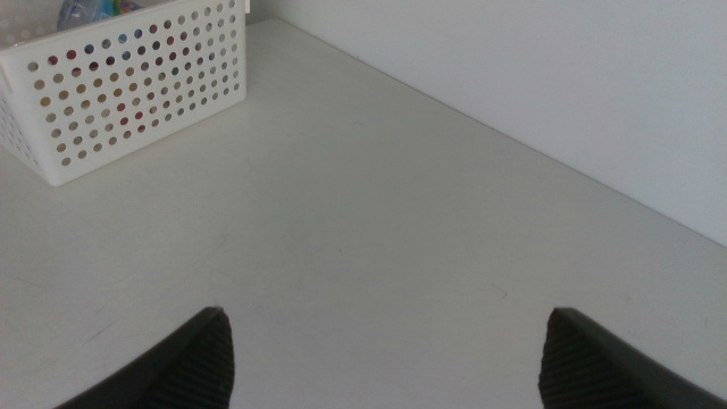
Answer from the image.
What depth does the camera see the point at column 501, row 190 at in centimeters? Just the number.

53.7

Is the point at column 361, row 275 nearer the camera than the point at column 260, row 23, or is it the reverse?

point at column 361, row 275

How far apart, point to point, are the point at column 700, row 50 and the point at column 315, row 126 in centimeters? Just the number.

37.9

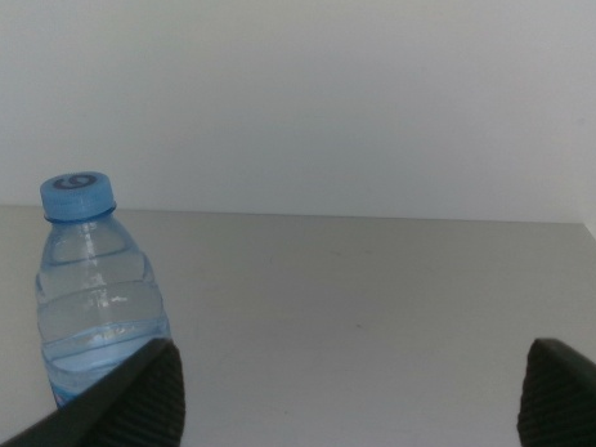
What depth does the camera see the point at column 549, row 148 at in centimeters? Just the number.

60.3

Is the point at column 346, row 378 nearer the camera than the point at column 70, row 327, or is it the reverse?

point at column 70, row 327

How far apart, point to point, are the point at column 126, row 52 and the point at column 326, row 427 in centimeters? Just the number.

43.9

